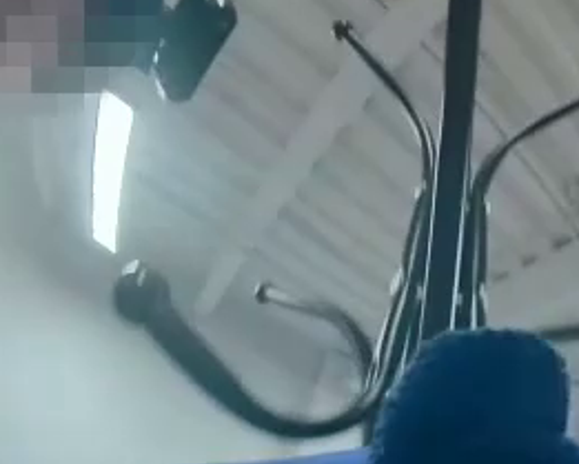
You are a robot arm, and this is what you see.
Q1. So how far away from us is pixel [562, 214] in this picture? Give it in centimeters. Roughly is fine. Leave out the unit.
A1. 152

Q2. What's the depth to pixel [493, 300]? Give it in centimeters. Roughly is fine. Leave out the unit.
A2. 198

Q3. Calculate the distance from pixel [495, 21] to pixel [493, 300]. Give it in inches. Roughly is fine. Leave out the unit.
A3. 68

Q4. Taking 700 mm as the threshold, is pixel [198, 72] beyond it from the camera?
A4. no

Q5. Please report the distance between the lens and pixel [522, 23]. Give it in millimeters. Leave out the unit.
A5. 1116

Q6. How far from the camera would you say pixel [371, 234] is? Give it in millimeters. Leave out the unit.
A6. 2252

